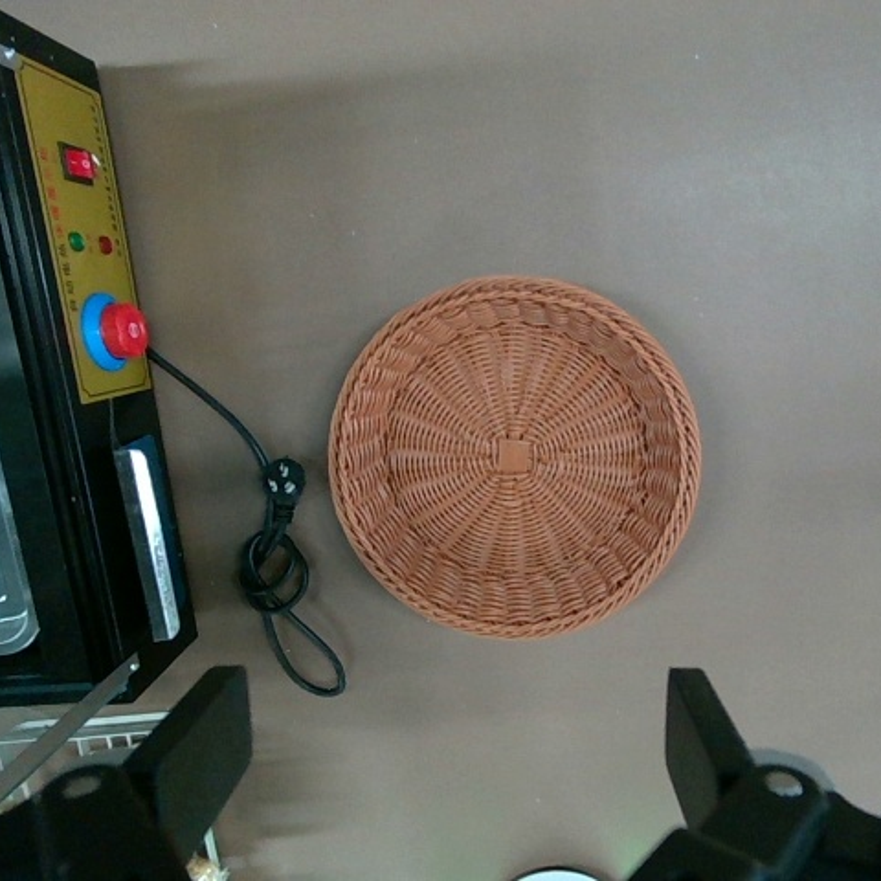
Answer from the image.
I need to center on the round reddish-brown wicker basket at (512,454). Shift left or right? right
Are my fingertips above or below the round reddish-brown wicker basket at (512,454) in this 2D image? below
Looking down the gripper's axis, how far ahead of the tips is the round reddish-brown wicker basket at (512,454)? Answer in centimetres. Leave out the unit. 43.5
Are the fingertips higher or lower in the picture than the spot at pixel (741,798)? higher
